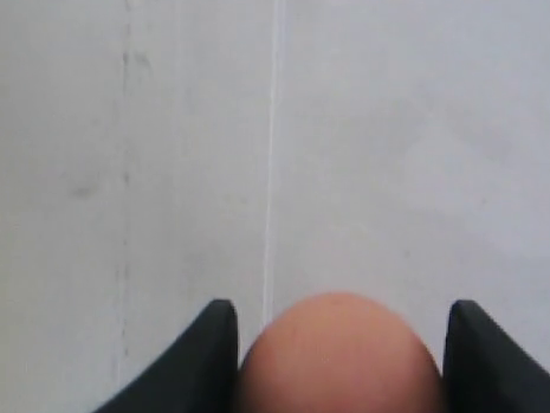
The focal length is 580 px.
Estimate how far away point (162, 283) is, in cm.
15.3
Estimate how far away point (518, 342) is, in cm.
15.3
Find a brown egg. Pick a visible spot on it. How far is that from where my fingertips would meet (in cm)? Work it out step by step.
Where the fingertips would meet: at (345, 341), depth: about 12.0 cm
Brown egg: at (341, 407), depth: about 8.9 cm
Forward = object depth - fingertip depth = 8.9 - 12.0 = -3.1 cm
Right of the fingertips: about -0.1 cm
Down from the fingertips: about 0.2 cm
Straight-line distance = sqrt(forward^2 + right^2 + down^2) = sqrt((-3.1)^2 + (-0.1)^2 + 0.2^2) = 3.1 cm
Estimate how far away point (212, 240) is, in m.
0.152
